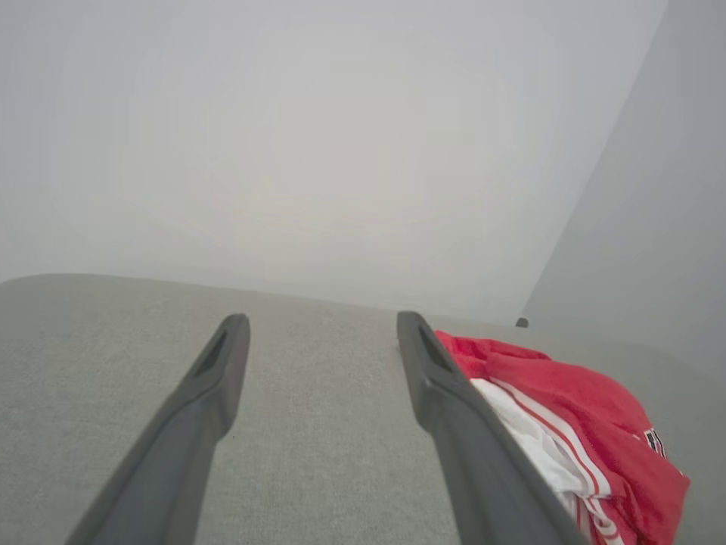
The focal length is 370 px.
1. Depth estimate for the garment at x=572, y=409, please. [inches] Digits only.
12.4
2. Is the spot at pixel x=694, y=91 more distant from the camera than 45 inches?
no
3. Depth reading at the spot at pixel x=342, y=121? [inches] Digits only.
22.4
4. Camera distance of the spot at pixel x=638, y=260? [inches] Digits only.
33.1
